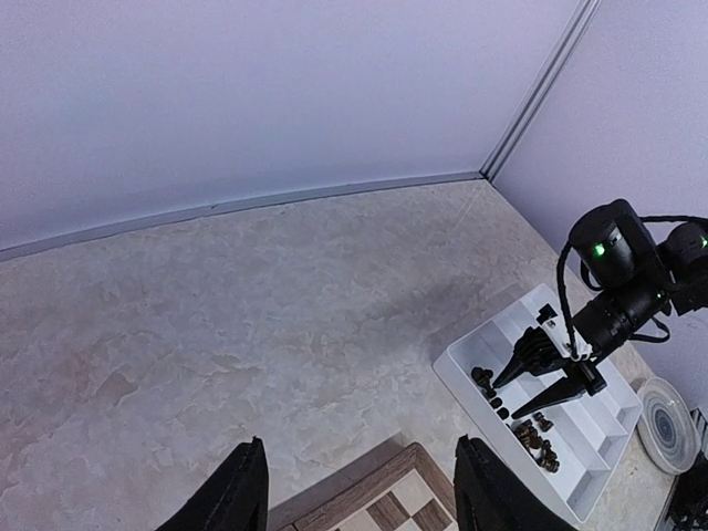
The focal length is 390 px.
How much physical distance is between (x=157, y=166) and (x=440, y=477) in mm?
464

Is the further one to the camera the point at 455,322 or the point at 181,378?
the point at 455,322

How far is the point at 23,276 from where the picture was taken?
12.79 inches

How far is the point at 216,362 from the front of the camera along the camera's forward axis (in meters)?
0.356

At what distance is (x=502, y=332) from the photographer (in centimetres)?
47.5

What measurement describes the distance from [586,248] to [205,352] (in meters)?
0.371

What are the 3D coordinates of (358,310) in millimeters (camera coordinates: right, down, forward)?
(5, 52, 461)

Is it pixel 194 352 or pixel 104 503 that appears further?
pixel 194 352

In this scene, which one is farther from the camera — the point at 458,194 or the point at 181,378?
the point at 458,194

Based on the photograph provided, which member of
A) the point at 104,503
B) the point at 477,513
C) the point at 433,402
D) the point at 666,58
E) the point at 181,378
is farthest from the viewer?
the point at 666,58

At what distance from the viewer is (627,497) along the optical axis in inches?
15.09

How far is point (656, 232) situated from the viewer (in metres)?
0.610

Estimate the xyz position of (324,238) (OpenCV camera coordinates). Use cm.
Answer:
(-4.1, -3.7, 52.3)

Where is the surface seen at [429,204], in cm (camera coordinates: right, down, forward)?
(13.1, -10.9, 67.4)

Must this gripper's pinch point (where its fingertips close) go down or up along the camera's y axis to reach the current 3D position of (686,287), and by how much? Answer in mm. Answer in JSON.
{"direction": "up", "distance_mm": 31}

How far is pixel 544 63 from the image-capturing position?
675mm

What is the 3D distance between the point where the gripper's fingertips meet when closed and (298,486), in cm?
25.7

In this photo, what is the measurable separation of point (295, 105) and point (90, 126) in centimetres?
25.9

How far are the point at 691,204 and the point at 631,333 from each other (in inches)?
18.13

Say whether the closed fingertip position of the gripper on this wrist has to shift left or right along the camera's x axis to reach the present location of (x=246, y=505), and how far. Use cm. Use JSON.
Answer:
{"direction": "left", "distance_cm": 2.6}

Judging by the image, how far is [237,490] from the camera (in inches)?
2.79

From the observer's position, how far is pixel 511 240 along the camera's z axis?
0.694 m

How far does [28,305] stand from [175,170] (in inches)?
9.58

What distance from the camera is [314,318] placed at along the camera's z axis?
1.416 ft

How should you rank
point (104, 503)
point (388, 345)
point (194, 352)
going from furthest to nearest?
1. point (388, 345)
2. point (194, 352)
3. point (104, 503)

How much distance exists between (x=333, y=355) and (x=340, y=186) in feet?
1.067

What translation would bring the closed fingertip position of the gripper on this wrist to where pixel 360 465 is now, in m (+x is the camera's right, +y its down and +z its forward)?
(0.003, 0.135, 0.240)
